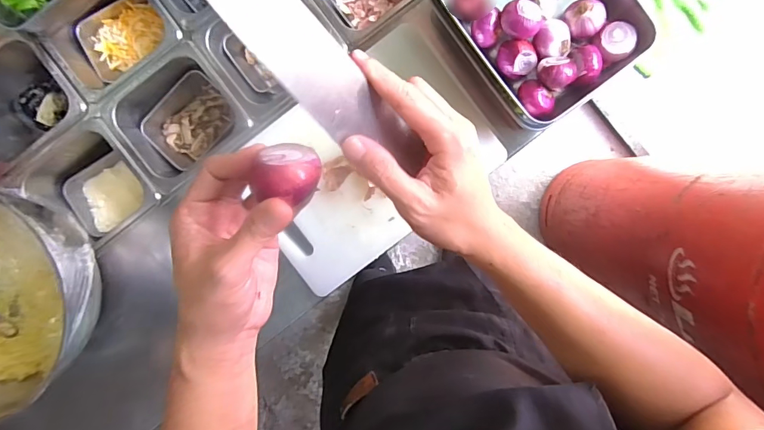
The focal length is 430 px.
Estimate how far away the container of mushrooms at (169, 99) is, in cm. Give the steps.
Endpoints: (127, 151), (219, 77)
True size ≈ 18.5 cm
Apparent size = sqrt((219 - 127)^2 + (151 - 77)^2) = 118 px
Depth = focal length * true size / apparent size = 430 * 18.5 / 118 = 67.4 cm
